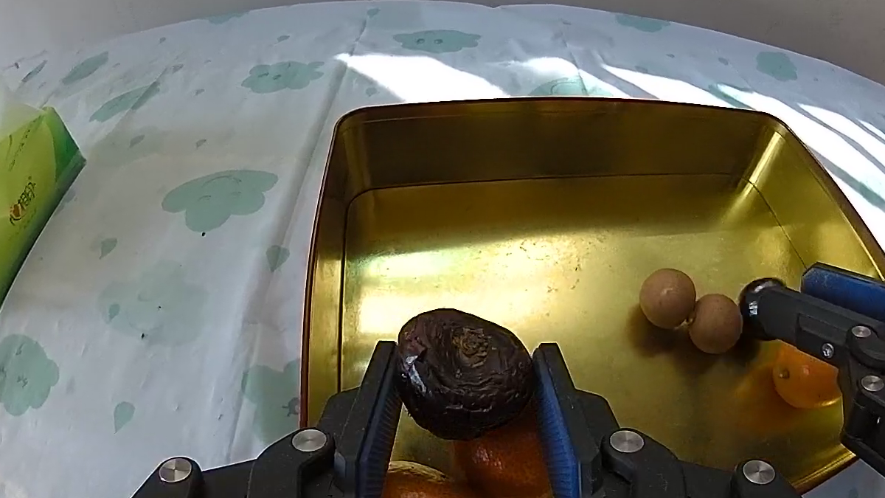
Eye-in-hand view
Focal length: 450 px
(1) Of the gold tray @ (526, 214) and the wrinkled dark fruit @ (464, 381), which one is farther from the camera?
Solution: gold tray
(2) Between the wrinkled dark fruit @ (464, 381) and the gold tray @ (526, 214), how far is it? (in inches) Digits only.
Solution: 5.1
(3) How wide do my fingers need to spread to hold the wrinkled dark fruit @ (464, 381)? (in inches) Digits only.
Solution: 1.2
